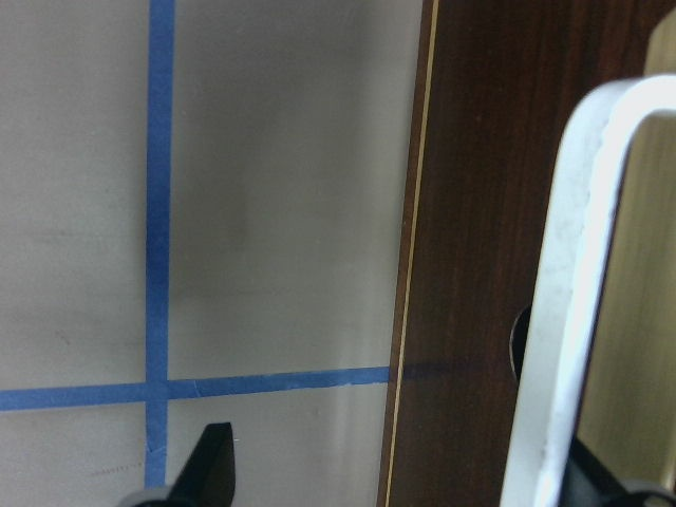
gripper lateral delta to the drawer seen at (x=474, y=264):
4.4 cm to the right
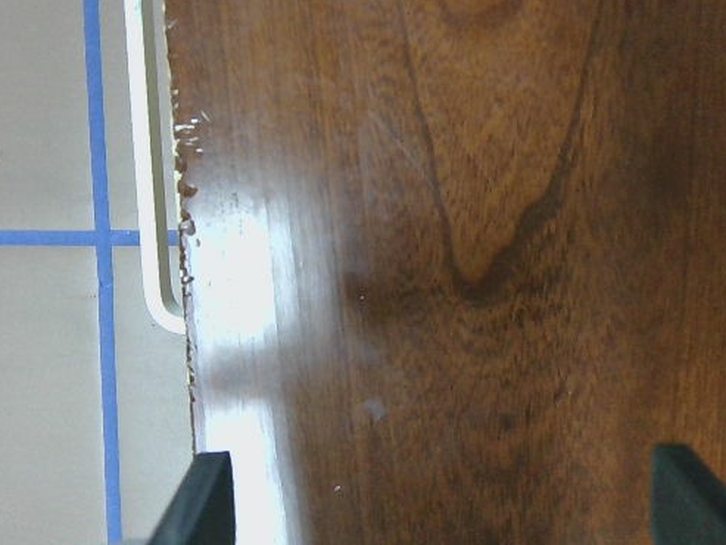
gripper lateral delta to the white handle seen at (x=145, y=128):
11.3 cm to the left
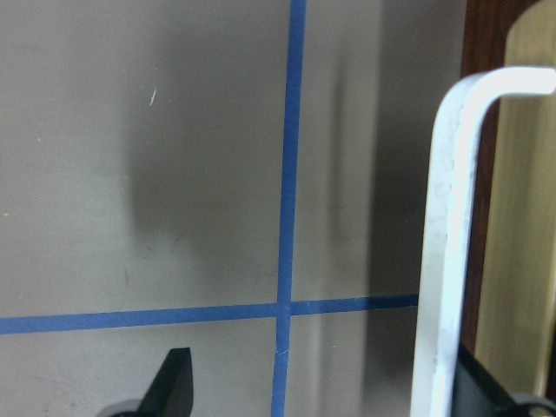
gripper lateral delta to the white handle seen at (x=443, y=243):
4.3 cm to the right
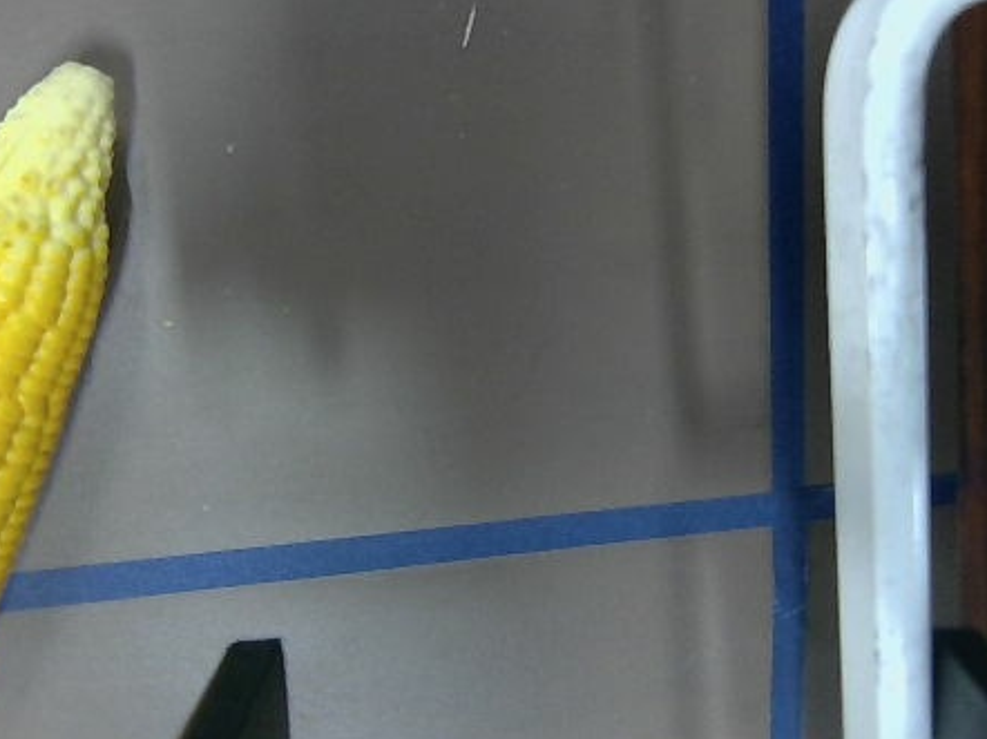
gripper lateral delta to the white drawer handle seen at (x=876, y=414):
3.3 cm to the right
